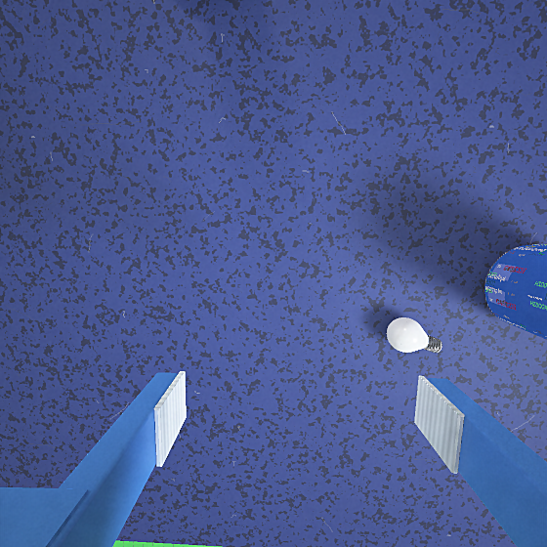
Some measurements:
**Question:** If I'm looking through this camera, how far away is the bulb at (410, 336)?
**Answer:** About 21.2 centimeters.

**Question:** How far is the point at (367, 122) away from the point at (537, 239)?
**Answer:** About 16.3 centimeters.

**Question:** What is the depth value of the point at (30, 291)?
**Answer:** About 25.2 centimeters.

